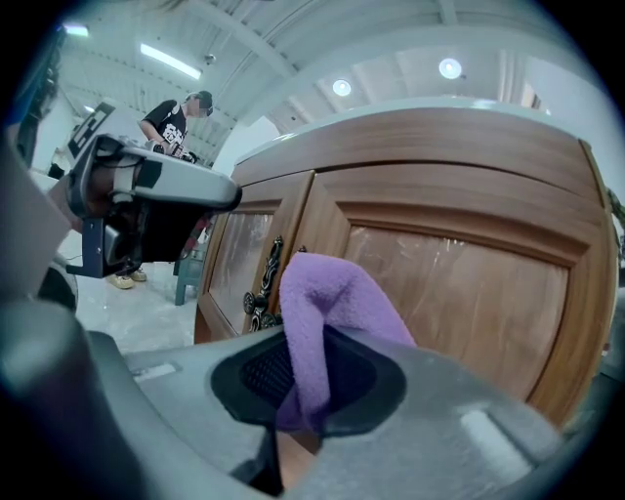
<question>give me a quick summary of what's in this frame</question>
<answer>A gripper holds a soft cloth in front of a wooden cabinet, with a person in a cap standing in the background of a bright room.</answer>
<question>Give me the depth of the handle at [266, 288]. [cm]</question>
<answer>14.4</answer>
<question>Which sits further from the lens, the cloth at [327, 304] or the point at [188, 322]?</question>
<answer>point at [188, 322]</answer>
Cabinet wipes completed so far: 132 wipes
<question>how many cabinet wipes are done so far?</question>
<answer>132 wipes</answer>
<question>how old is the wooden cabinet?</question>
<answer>Can't tell its age from the photo.</answer>
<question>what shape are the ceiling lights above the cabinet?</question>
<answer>Round</answer>
